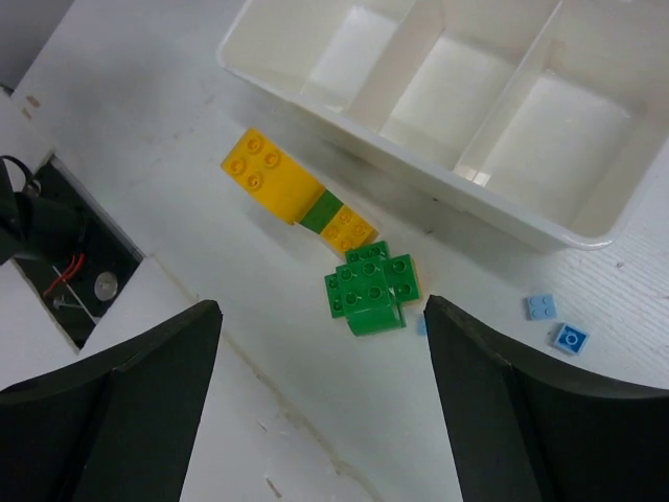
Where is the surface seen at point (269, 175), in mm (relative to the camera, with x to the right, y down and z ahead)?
(-39, -45, 237)

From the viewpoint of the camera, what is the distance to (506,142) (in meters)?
0.306

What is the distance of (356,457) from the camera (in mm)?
308

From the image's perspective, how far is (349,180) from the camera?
0.347m

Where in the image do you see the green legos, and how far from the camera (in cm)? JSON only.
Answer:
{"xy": [368, 288], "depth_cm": 26.4}

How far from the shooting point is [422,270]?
1.033 ft

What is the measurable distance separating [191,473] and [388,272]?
0.809ft

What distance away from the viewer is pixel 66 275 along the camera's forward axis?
16.93 inches

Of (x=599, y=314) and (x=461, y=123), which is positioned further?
(x=461, y=123)

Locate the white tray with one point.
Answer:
[345, 115]

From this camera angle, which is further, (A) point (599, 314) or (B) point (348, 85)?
(B) point (348, 85)

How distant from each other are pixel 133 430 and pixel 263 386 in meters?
0.265

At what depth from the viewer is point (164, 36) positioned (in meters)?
0.449

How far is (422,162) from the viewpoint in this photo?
232 millimetres

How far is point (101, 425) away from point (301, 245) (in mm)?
280

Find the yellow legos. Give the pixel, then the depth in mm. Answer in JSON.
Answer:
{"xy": [263, 173], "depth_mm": 238}

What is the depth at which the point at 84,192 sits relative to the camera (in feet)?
1.478

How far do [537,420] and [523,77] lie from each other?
25.7 cm

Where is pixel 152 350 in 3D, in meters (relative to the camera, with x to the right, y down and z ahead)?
(-0.043, 0.023, 0.096)

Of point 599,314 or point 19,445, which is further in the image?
point 599,314
